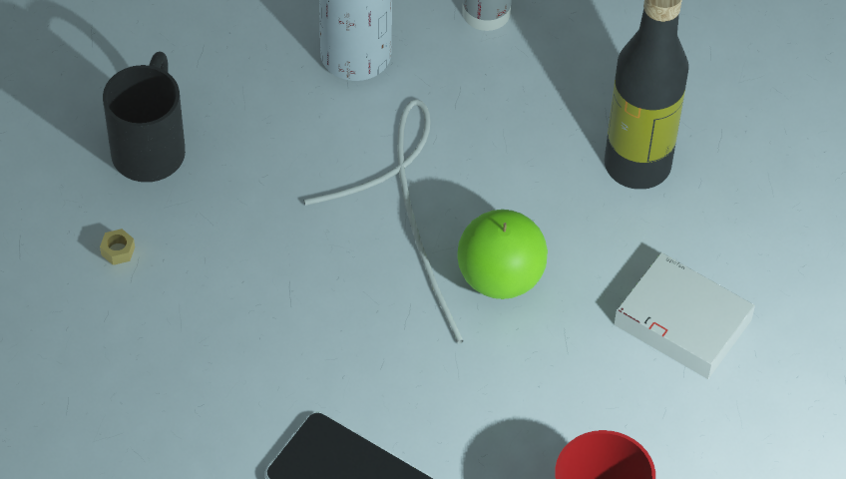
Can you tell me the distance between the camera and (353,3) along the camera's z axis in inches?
84.12

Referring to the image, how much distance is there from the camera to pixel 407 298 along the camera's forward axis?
6.904ft

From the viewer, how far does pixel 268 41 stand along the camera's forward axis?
225.7 cm

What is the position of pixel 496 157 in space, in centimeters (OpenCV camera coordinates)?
(6.5, -7.3, 218.9)

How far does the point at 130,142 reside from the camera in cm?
212.0

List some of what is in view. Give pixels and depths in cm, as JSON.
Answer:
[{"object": "bottle", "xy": [647, 100], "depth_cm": 206.7}, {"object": "box", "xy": [684, 315], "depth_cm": 207.0}]

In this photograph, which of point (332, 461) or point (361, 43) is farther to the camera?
point (361, 43)

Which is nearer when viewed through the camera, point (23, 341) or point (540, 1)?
point (23, 341)

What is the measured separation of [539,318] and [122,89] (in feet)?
1.35

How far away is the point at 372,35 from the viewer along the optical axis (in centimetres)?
217.9

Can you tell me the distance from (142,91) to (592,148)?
39.9 centimetres

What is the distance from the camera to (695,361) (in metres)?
2.06

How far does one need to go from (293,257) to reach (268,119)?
0.493 ft

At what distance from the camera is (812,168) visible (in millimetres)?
2189

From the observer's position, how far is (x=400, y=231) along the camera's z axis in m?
2.14

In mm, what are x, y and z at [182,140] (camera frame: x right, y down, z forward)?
(-210, -86, 2159)

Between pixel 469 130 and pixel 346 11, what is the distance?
0.16 metres
